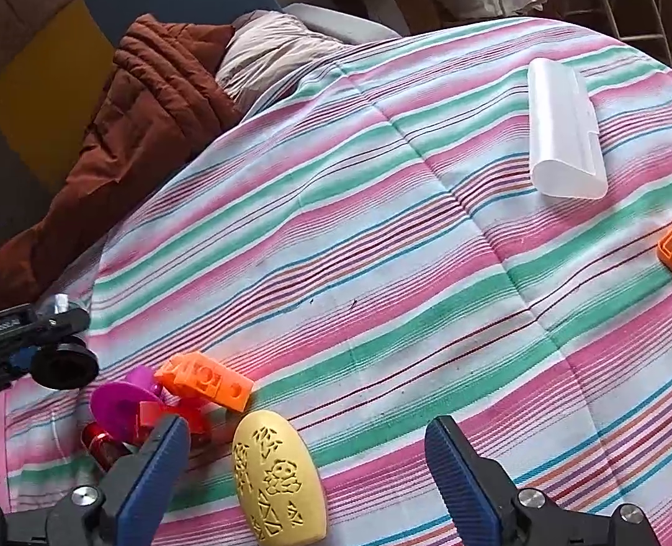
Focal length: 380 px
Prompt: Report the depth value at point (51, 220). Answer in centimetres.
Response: Approximately 36.7cm

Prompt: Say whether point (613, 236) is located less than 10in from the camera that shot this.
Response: Yes

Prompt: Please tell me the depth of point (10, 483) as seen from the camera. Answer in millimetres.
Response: Approximately 225mm

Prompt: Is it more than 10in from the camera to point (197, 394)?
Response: No

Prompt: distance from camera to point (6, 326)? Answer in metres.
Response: Approximately 0.161m

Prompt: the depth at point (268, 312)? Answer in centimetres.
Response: Approximately 24.1cm

